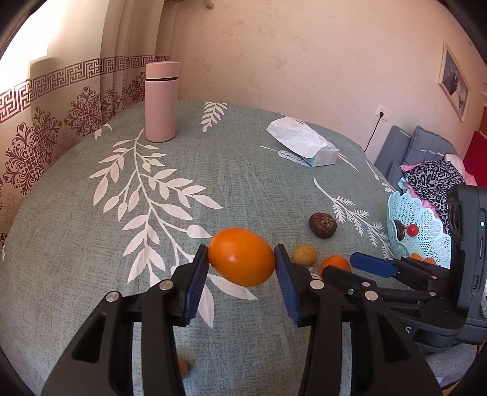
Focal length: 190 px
How wide does the hand have to open to take the orange-yellow fruit located at x=244, y=259? Use a full sentence.
=> The estimated width of the orange-yellow fruit located at x=244, y=259 is 4.2 centimetres.
depth of the orange-yellow fruit located at x=244, y=259
Use a full sentence.
=> The z-distance from the camera to the orange-yellow fruit located at x=244, y=259 is 10.4 centimetres.
Could you estimate how far the tissue box located at x=327, y=156 is from the camera? Use a full sentence.
=> The camera's distance to the tissue box located at x=327, y=156 comes out to 37.2 centimetres.
